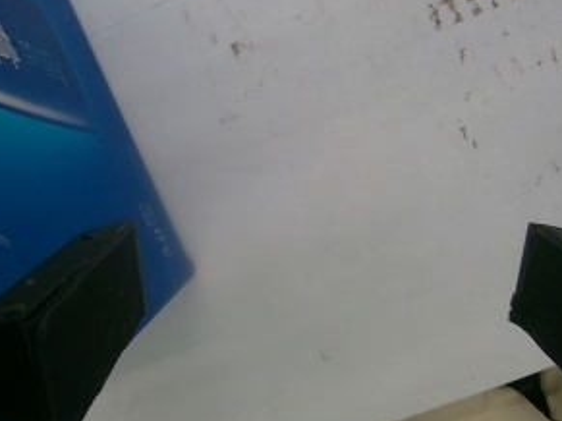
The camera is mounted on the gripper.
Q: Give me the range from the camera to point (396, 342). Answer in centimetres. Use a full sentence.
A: Point (396, 342) lies at roughly 26.7 centimetres from the camera.
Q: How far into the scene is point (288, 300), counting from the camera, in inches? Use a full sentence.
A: Point (288, 300) sits 10.5 inches from the camera.
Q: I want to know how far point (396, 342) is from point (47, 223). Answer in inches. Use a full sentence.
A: The segment joining point (396, 342) and point (47, 223) has a length of 8.4 inches.
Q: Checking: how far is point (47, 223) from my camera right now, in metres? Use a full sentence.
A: The range from the camera to point (47, 223) is 0.142 metres.
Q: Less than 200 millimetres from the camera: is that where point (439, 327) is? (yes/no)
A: No.
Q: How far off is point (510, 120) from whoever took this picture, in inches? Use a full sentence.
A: Point (510, 120) has a depth from the camera of 9.7 inches.
